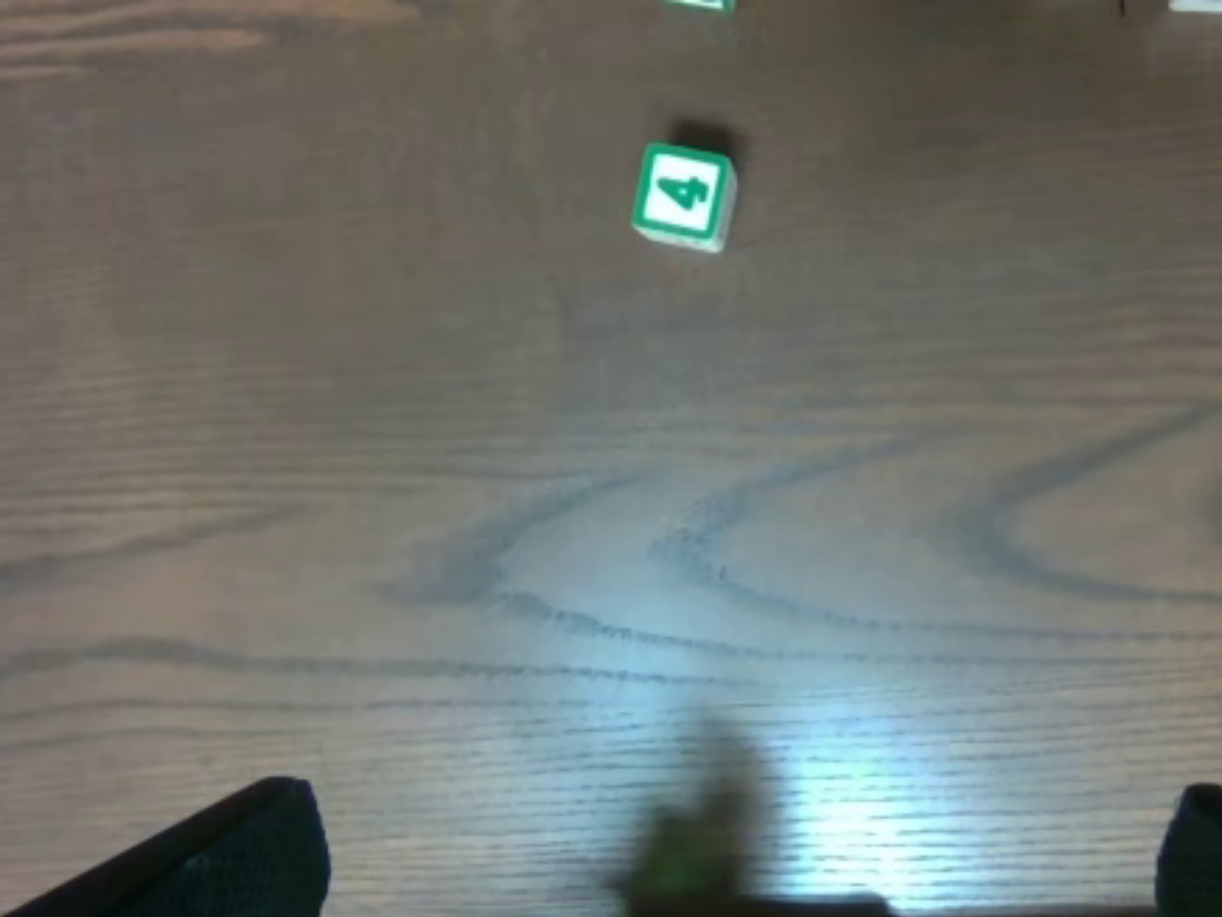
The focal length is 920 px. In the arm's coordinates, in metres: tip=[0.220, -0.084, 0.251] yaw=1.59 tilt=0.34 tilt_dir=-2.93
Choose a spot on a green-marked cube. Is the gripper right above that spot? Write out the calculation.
Green-marked cube: at (685, 197)
Going straight down, the gripper lands at: (776, 511)
Gap right in the image: about -0.032 m
Gap up in the image: about 0.113 m
Image right, in the arm's axes = (cos(yaw), sin(yaw)) = (cos(1.59), sin(1.59)) = (-0.019, 1.000)
Image up, in the arm's axes = (-sin(yaw), cos(yaw)) = (-1.000, -0.019)
Move = gap right * image right + gap up * image up = -0.032 * (-0.019, 1.000) + 0.113 * (-1.000, -0.019) = (-0.112, -0.034) m
New position = tip + move = (0.220, -0.084) + (-0.112, -0.034) = (0.108, -0.118) m
Distance to move = sqrt((-0.112)^2 + (-0.034)^2) = 0.117 m
Lined up (within 0.02 m)? 0.117 >= 0.02, so no
